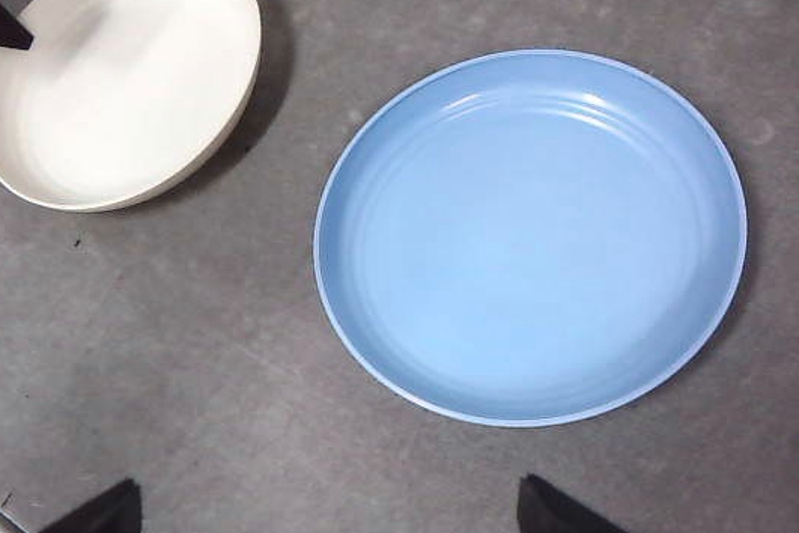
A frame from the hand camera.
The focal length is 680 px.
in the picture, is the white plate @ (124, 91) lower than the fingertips No.
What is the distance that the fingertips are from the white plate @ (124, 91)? 396 mm.
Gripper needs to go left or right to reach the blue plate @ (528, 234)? Right.
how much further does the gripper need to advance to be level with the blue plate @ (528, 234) 238 mm.
